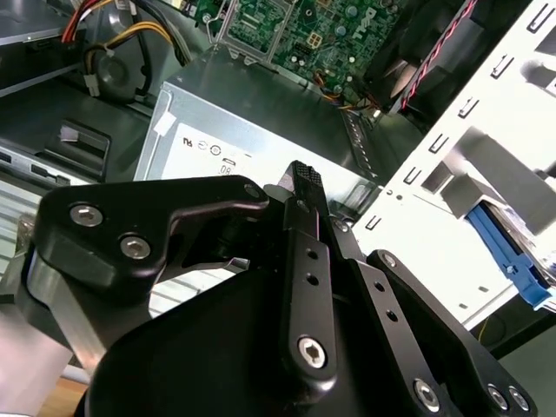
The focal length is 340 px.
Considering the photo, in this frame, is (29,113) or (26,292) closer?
(26,292)

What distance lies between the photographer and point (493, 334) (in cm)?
173.6

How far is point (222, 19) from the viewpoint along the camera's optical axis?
11.40 inches

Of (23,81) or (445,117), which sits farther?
(23,81)

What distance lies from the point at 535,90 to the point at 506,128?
0.040 meters

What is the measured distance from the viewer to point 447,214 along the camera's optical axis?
0.412 metres

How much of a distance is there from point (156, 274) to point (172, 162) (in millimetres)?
155

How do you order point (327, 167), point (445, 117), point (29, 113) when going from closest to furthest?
1. point (445, 117)
2. point (327, 167)
3. point (29, 113)

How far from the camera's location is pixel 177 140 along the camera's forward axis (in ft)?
0.676

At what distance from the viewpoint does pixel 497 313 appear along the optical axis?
5.394 ft

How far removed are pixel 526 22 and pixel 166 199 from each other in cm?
17.0

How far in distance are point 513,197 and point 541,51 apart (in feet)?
0.408

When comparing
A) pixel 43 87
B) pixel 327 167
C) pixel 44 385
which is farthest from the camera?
pixel 44 385

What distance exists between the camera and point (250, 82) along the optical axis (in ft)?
0.849

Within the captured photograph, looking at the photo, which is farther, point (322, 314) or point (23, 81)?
point (23, 81)

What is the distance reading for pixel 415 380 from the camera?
0.068 m

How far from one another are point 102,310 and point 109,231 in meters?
0.016

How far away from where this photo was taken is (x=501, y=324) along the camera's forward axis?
5.549 feet

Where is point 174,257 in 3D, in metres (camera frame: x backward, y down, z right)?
(-0.095, 0.014, -0.028)

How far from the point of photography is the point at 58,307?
0.073 metres

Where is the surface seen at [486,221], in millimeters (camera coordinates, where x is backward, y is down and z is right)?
(-335, 14, 206)

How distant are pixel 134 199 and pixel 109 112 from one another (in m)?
0.290

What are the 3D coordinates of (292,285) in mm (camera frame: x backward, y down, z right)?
(-78, 18, 4)
